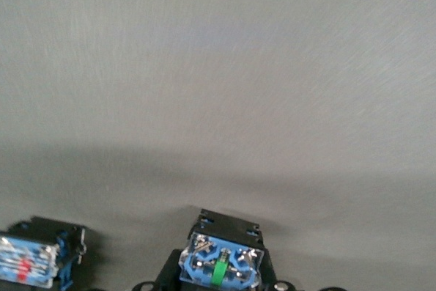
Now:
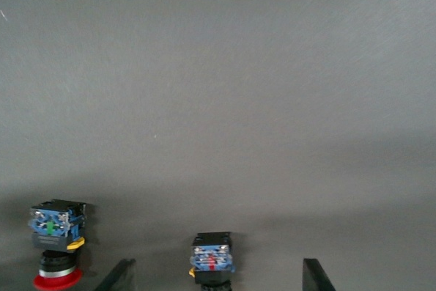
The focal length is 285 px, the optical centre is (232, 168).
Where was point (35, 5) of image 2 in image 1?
out of view
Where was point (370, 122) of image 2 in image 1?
[339, 114]
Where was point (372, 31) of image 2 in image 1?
out of view
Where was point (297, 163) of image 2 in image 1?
[212, 147]
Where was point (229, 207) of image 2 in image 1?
[93, 187]
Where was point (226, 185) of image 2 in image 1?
[94, 151]
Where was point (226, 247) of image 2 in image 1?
[55, 250]
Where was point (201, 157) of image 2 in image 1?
[64, 95]
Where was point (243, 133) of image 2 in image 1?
[139, 74]
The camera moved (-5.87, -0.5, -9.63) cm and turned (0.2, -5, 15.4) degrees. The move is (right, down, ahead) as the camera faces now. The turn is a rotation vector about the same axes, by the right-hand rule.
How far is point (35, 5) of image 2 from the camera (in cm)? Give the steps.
Match in image 1: out of view, so can't triangulate
Depth by eye ≈ 23.9 cm
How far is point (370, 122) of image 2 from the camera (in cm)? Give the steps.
Match in image 1: (339, 114)
Lens distortion: small
Corrected for the turn = (339, 114) rotated by (-0.2, 5, -15.4) degrees = (349, 82)
Parallax in y = 82 − 122 = -40 px
Pixels from centre = 82 − 168 = -86 px
Depth = (focal length × move down − pixels from centre × move ahead) / parallax = (285 × (-0.5) − (-86) × (-9.63)) / (-40) = (-142.5 − 828.18) / (-40) = -970.68 / (-40) = 24.3 cm
